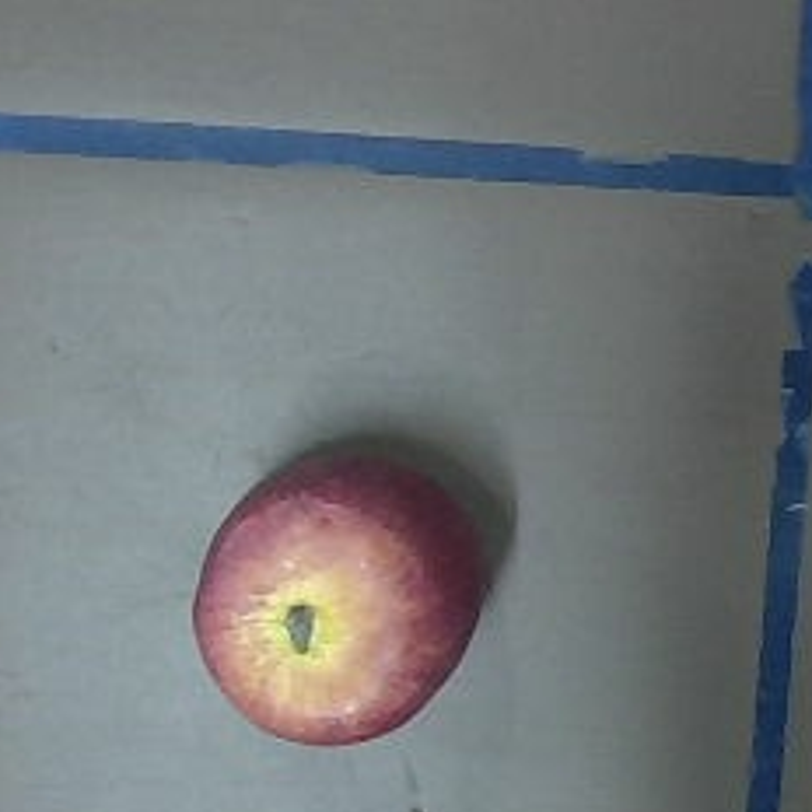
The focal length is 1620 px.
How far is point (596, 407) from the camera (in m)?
0.46
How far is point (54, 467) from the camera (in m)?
0.46
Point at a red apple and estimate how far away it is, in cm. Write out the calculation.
Position in the image: (341, 582)
Endpoints: (233, 702), (443, 492)
Apparent span = √((443 - 233)² + (702 - 492)²) = 297 px
Real span ≈ 7.8 cm
Depth = focal length × real span / apparent span = 1620 × 7.8 / 297 = 42.5 cm
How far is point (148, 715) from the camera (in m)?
0.47
